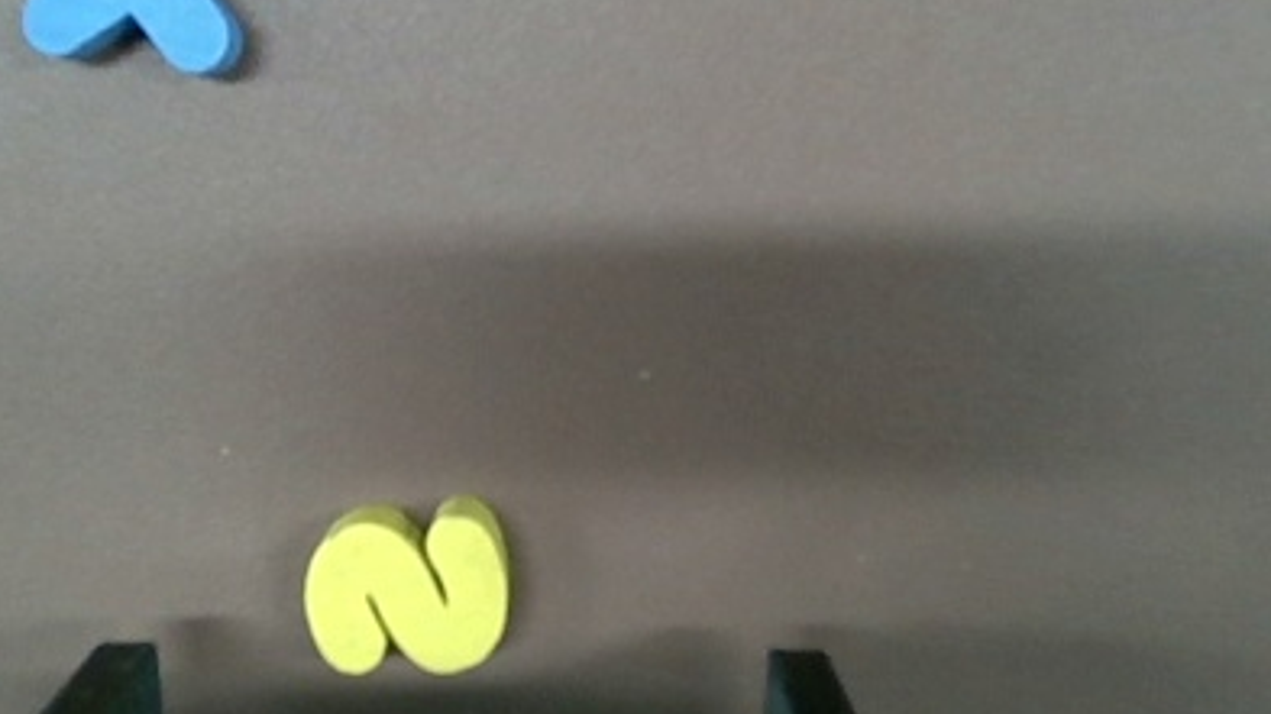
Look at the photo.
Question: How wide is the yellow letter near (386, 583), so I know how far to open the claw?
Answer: 1.7 cm

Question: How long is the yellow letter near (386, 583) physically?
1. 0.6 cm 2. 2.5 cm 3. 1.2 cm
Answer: 2.

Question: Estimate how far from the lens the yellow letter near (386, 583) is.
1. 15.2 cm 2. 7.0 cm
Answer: 1.

